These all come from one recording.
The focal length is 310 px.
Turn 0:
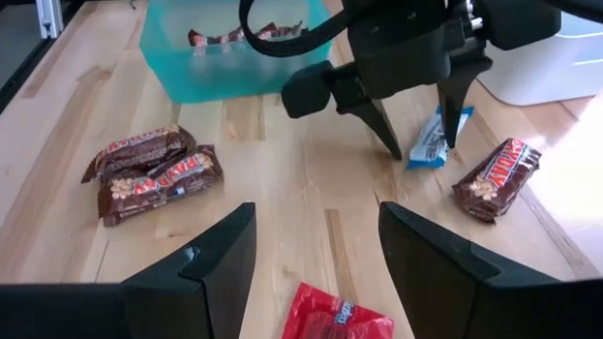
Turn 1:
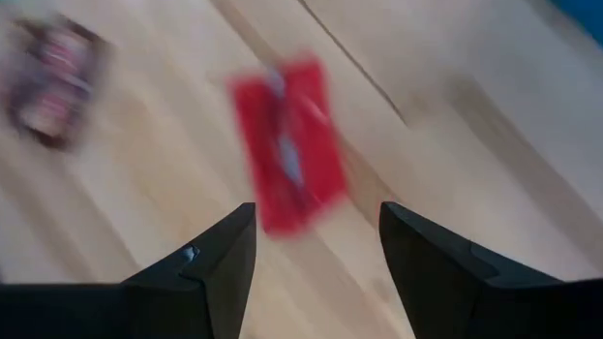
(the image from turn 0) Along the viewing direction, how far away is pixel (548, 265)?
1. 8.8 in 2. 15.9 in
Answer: 1
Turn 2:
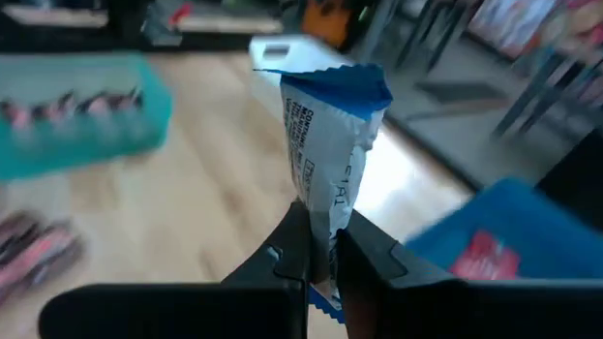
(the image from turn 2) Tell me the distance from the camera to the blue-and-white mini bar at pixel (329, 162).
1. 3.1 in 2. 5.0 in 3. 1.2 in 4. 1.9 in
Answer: 1
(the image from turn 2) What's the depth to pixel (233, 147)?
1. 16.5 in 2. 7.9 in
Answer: 1
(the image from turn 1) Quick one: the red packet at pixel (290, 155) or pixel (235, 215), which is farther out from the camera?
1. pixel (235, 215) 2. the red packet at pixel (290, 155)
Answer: 2
